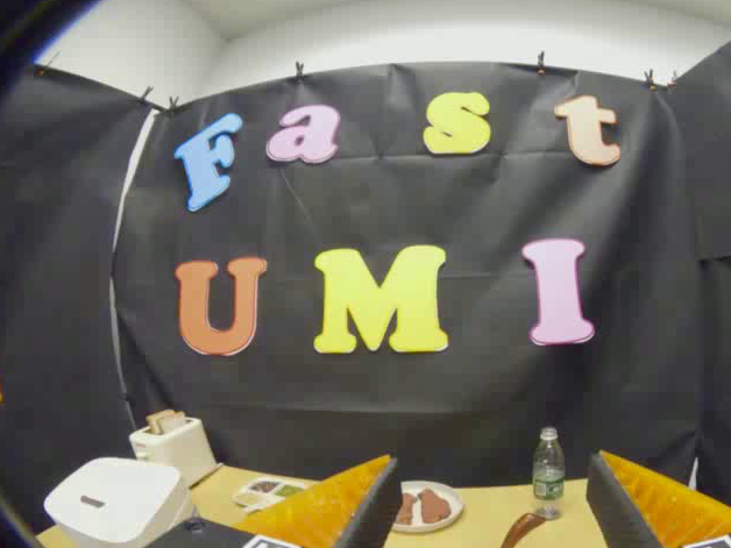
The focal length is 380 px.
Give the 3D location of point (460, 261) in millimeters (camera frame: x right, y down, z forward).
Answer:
(246, -39, 953)

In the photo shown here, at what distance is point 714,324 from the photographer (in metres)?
0.655

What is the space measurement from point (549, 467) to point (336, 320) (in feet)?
2.166

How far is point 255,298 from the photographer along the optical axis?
103.2cm

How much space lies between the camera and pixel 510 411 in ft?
2.707

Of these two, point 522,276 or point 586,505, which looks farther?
point 522,276

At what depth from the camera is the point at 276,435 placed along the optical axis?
93.8cm

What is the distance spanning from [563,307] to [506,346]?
0.609ft

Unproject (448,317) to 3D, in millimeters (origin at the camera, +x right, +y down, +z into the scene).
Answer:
(210, 124, 925)

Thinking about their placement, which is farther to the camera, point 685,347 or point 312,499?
point 685,347

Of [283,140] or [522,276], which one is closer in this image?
[522,276]

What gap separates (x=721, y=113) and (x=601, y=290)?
77.5cm

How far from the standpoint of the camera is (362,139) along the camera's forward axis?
3.618 ft

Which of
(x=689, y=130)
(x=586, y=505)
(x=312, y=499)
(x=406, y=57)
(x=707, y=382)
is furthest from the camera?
(x=406, y=57)

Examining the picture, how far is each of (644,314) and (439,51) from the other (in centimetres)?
129.8

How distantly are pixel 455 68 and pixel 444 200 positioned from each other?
2.005 ft

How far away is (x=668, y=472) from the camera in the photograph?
640 millimetres

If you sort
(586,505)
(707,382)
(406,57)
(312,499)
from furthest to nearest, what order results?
(406,57)
(707,382)
(586,505)
(312,499)

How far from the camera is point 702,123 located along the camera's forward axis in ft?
2.370

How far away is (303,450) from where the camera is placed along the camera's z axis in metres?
0.922

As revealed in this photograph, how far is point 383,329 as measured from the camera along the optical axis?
96.1 cm

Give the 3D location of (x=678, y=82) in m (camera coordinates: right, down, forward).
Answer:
(1.010, -0.876, 0.829)

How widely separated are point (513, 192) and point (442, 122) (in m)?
0.349
